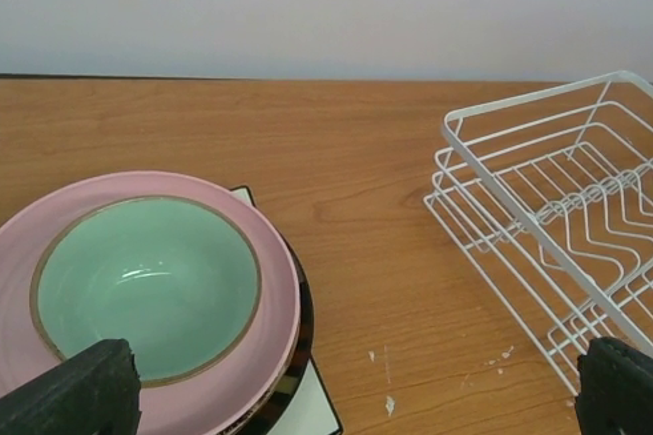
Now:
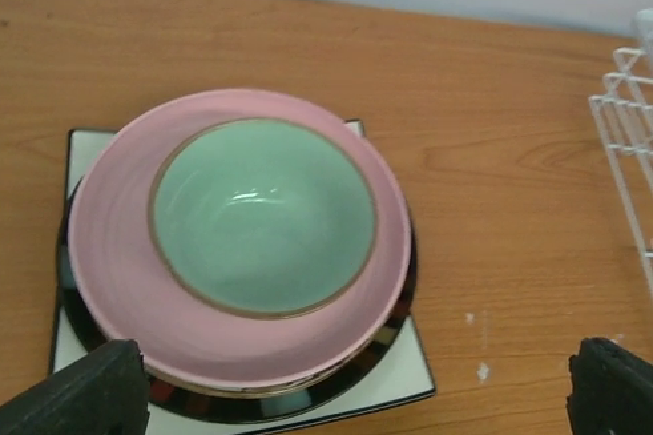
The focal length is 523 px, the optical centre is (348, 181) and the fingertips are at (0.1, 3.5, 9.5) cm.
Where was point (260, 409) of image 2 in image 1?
out of view
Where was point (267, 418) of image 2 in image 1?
out of view
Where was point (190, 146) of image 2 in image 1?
[71, 234]
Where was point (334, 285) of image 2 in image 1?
[225, 341]
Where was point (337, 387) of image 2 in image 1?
out of view
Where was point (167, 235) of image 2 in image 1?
[55, 324]
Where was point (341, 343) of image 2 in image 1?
[241, 398]
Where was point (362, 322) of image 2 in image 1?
[259, 374]
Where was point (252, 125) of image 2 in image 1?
[132, 205]
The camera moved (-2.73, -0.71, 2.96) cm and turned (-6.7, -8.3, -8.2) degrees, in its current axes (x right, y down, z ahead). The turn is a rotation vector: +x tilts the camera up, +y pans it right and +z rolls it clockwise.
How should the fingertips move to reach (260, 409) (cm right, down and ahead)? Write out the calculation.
Same point in image 1: out of view, so can't triangulate
Estimated depth ≈ 27.5 cm
Right of the camera = (x - centre x) × depth / focal length = (260 - 348) × 27.5 / 523 = -4.6 cm
Down from the camera = (y - centre y) × depth / focal length = (409 - 181) × 27.5 / 523 = 12.0 cm
Offset = (right, down, depth) - fingertips = (-4.6, 12.0, 27.5) - (0.1, 3.5, 9.5) = (-4.7, 8.5, 18.0) cm
Would the fingertips close on that exact spot? no
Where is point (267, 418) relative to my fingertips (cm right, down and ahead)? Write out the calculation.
Same point in image 1: out of view, so can't triangulate
Estimated depth ≈ 27.4 cm
Right of the camera = (x - centre x) × depth / focal length = (267 - 348) × 27.4 / 523 = -4.2 cm
Down from the camera = (y - centre y) × depth / focal length = (418 - 181) × 27.4 / 523 = 12.4 cm
Offset = (right, down, depth) - fingertips = (-4.2, 12.4, 27.4) - (0.1, 3.5, 9.5) = (-4.3, 8.9, 17.9) cm
Would the fingertips close on that exact spot? no
